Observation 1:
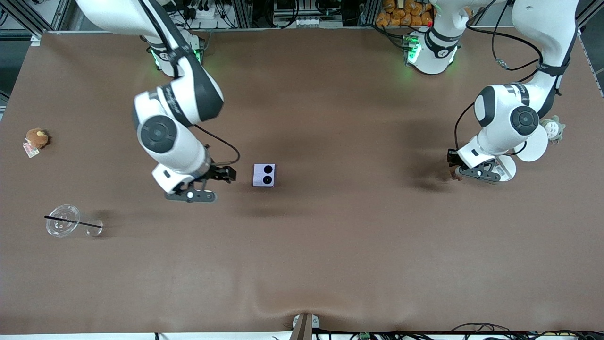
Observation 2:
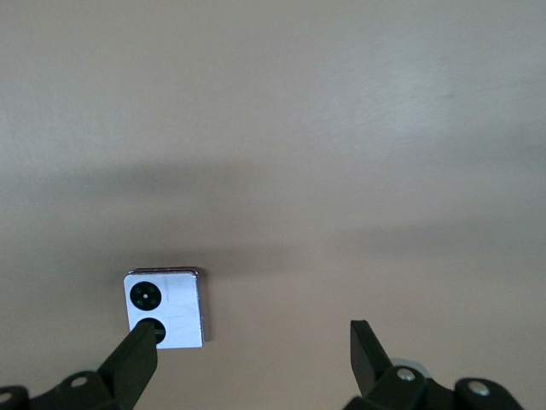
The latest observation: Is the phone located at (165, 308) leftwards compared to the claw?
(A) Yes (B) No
A
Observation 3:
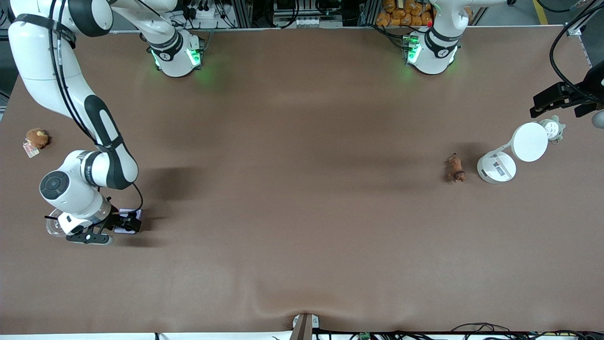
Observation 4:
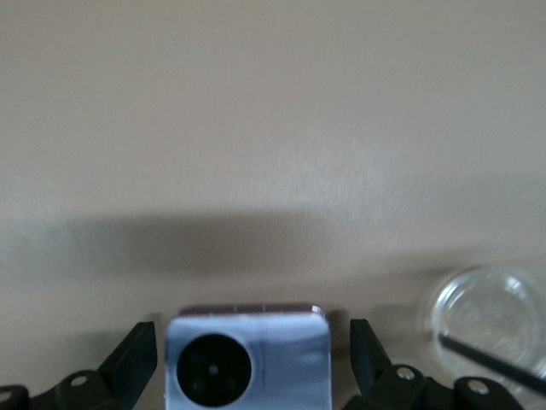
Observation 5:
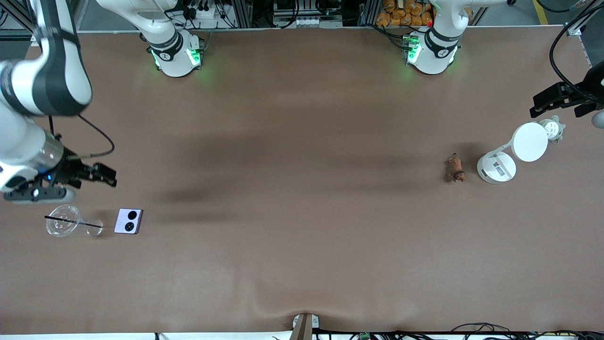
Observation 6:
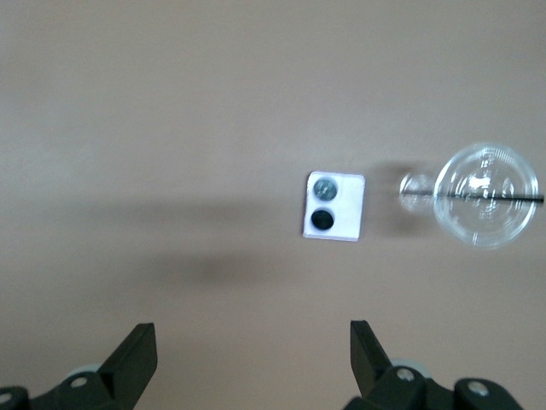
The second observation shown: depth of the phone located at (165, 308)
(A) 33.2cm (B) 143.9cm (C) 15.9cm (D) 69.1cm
A
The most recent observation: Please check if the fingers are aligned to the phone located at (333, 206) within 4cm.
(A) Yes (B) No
B
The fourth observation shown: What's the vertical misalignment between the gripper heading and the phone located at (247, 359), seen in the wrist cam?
0.5cm down.
